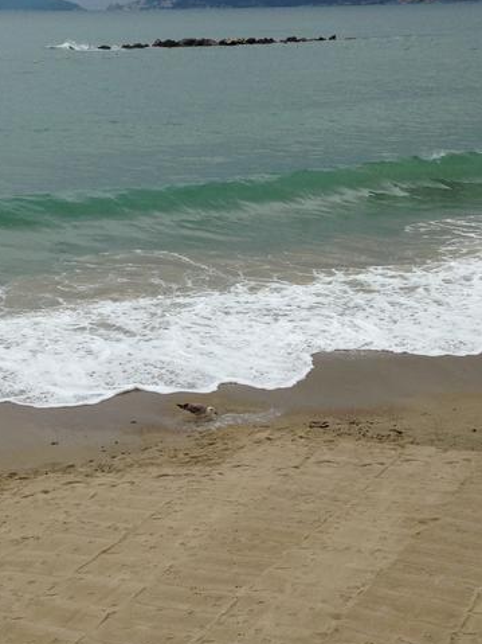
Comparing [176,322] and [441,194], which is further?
[441,194]

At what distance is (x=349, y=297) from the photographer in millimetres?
15708

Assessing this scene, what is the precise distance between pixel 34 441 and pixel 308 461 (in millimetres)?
3141

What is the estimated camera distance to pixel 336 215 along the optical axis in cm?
2258

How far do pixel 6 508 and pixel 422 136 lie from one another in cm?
2894

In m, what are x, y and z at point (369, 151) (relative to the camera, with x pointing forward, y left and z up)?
(31.53, -4.34, 5.76)

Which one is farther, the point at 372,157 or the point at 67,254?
the point at 372,157

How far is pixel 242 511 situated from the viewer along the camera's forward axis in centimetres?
869

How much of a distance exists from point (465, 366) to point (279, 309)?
3.21m

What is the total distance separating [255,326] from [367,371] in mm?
2133

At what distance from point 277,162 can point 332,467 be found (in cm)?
2050

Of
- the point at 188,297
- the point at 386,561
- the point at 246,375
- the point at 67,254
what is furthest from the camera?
the point at 67,254

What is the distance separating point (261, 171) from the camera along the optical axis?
90.3ft

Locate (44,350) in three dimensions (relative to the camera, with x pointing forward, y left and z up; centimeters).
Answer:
(1290, 275, -40)

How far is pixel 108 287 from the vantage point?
52.9 ft

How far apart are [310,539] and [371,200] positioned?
56.2ft

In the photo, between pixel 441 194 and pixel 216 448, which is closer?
pixel 216 448

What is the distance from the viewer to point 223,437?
10.7 meters

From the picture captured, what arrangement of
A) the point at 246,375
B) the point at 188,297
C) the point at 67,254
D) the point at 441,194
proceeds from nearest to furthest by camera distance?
the point at 246,375 → the point at 188,297 → the point at 67,254 → the point at 441,194

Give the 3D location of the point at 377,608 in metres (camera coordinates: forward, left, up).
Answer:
(7.14, -1.03, -2.16)

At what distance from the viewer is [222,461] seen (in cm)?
995

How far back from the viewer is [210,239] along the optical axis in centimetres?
2006

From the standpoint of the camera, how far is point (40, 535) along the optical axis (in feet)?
27.0
